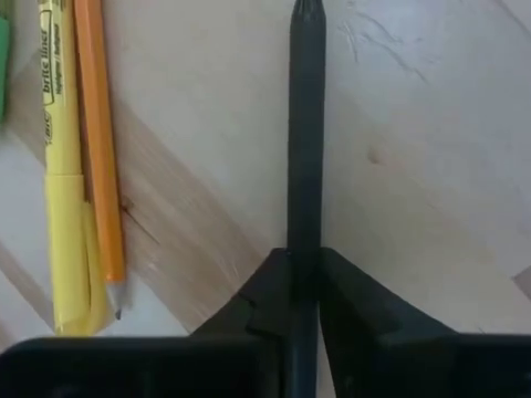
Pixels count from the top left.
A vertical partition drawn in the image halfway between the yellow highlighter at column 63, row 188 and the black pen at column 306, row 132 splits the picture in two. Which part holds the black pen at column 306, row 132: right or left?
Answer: right
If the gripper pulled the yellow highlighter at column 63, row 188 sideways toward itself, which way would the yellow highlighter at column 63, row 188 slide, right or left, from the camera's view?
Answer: right
